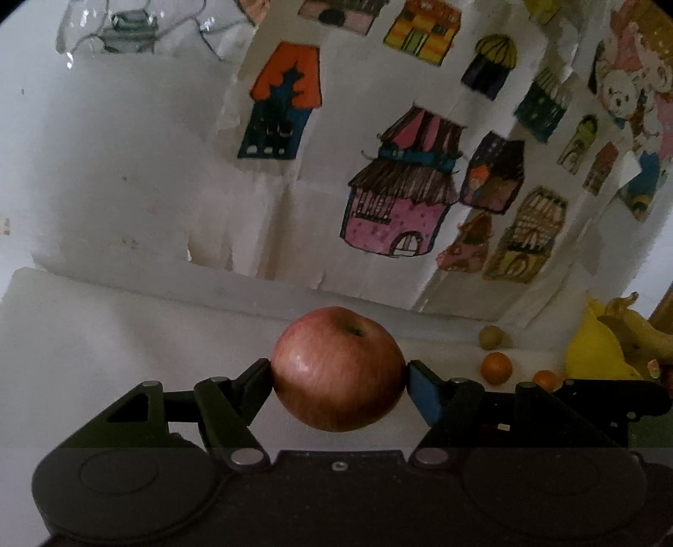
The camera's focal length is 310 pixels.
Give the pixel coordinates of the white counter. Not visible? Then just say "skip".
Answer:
(105, 336)
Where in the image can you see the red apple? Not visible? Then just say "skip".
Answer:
(338, 372)
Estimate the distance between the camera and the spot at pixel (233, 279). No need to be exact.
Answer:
I'd say 23 cm.
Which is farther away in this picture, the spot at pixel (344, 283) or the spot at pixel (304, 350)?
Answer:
The spot at pixel (344, 283).
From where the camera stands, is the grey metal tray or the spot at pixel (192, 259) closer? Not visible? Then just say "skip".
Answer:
skip
